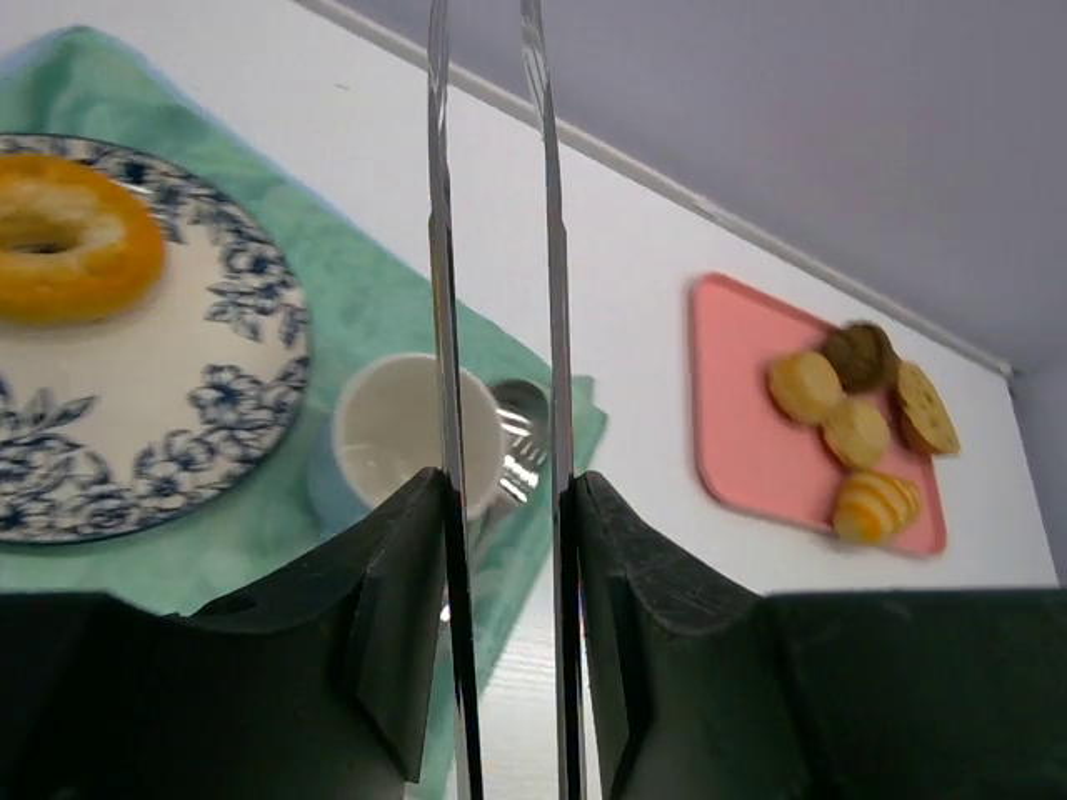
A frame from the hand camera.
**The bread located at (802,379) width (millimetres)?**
60

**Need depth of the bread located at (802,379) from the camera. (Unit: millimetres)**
550

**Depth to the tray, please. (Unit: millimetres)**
543

